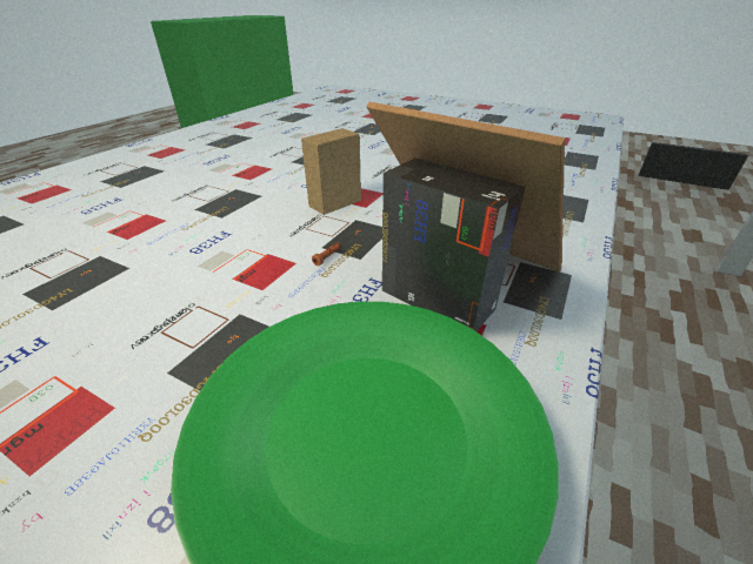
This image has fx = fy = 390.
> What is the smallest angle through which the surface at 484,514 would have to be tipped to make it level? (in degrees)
Approx. 23°
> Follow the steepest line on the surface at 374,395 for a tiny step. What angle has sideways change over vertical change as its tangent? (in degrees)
Approx. 90°
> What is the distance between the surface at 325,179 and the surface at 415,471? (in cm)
Approx. 34.5cm
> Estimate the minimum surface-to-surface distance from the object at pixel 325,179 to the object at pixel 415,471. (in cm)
Approx. 20.1cm
